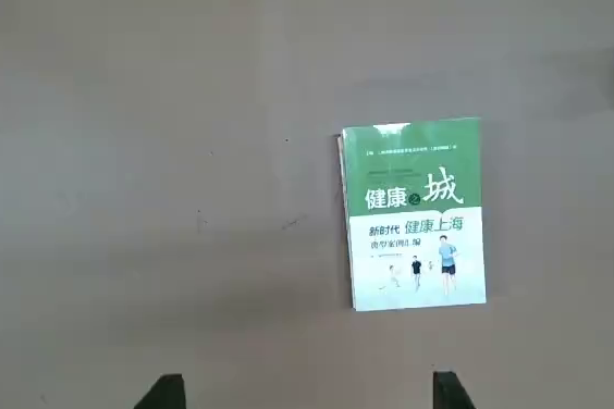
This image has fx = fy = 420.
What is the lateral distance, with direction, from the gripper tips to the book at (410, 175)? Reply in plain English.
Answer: Close to 10.3 cm to the right.
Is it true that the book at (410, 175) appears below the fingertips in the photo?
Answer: No.
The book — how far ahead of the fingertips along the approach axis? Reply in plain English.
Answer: Estimated 39.3 cm.
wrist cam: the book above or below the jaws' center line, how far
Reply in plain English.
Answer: Estimate: 7.5 cm up.
